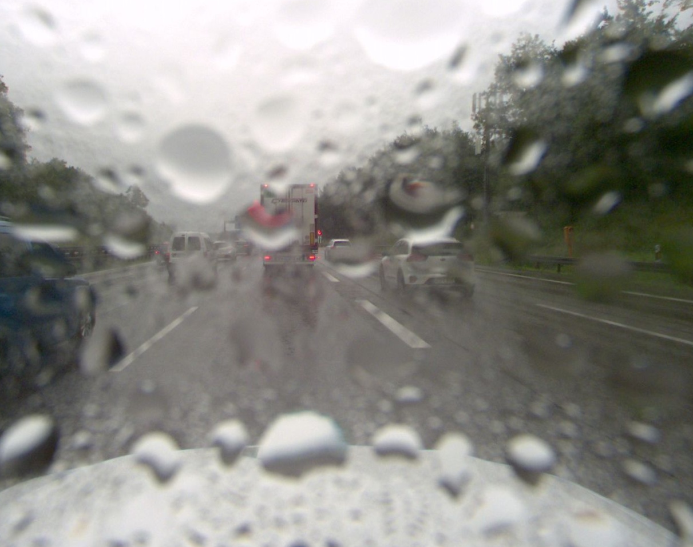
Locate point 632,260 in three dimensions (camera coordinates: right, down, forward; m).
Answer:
(9.26, -0.49, 19.69)

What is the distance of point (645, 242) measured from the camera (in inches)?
944

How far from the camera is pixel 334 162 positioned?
80.8 ft

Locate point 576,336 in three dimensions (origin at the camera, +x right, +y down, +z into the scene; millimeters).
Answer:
(3341, 890, 8828)

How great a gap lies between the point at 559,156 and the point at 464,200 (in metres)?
43.1

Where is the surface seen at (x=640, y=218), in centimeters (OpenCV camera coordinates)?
(1377, -270, 2831)

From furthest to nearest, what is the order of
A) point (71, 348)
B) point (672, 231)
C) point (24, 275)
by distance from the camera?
1. point (672, 231)
2. point (71, 348)
3. point (24, 275)

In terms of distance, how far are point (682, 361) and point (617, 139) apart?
86.9 ft

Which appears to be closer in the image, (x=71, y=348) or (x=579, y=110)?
(x=71, y=348)

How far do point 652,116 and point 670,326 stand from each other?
2216 centimetres

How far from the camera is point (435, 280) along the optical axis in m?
12.9

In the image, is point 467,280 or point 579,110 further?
point 579,110

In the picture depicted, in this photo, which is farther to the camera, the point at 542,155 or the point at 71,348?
the point at 542,155

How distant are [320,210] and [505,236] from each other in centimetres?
1886

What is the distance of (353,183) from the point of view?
24.8m

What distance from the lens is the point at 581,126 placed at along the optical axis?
93.3 feet

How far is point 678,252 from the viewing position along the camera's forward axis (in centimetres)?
2176

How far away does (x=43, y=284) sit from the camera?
6314mm

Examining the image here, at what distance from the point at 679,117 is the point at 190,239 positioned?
2255 centimetres

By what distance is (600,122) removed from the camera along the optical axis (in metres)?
28.1

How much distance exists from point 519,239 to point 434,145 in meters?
38.5

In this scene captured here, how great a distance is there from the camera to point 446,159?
7258 centimetres

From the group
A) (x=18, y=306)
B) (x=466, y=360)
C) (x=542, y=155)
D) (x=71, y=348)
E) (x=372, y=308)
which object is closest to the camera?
(x=18, y=306)
